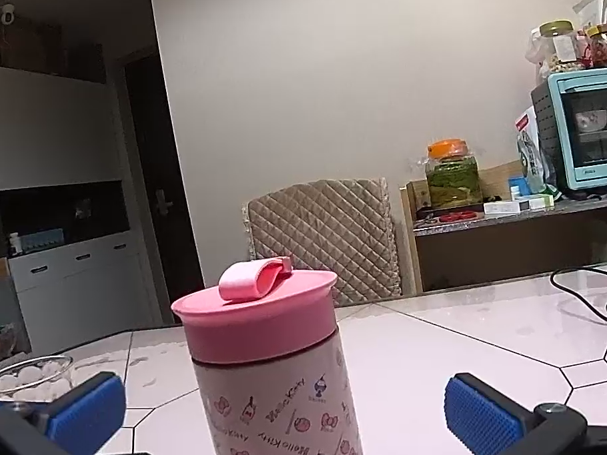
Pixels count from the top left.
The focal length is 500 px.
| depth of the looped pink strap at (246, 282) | 24 centimeters |
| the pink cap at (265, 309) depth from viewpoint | 23 centimeters |
